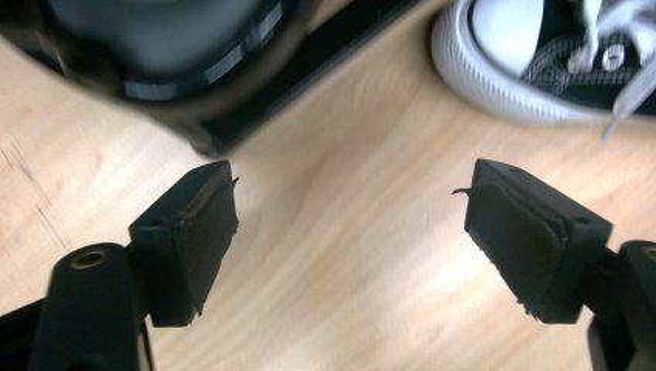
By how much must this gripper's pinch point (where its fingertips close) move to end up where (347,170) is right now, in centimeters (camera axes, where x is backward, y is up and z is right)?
(-11.3, 1.2, 0.3)

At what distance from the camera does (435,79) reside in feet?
0.751

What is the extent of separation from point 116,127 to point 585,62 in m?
0.286

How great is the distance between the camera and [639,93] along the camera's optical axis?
0.574ft

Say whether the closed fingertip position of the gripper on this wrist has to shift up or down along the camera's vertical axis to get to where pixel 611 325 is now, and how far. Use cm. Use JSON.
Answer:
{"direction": "down", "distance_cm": 2.6}

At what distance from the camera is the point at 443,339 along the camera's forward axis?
21.3 cm

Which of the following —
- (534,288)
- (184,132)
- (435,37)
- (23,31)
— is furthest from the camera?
(435,37)

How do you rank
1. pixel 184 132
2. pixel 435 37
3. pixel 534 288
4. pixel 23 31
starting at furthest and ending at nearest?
pixel 435 37, pixel 184 132, pixel 23 31, pixel 534 288

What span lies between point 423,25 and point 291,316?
21.6cm

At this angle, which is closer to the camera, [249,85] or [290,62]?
[249,85]

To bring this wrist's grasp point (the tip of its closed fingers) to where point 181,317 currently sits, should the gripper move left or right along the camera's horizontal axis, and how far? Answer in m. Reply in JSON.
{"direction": "left", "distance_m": 0.043}

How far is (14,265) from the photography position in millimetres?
220

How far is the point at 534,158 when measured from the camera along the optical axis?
0.731 feet

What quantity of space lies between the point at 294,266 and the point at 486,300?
12.5cm

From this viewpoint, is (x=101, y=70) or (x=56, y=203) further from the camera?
(x=56, y=203)

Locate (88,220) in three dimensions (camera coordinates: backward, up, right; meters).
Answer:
(-0.223, -0.023, -0.160)

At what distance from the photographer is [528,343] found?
0.212 metres

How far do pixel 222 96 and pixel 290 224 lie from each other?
11.0cm

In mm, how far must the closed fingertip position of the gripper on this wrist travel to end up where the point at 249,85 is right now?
63

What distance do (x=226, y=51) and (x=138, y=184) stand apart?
5.59 inches

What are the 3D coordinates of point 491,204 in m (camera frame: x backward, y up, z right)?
(-0.095, -0.005, 0.046)

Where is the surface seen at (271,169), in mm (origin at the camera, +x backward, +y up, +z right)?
(-225, 11, -38)

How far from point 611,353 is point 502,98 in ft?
0.548

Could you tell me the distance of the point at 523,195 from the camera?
0.083 metres

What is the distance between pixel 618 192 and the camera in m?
0.219

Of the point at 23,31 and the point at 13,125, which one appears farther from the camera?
the point at 13,125

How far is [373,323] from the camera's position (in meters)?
0.215
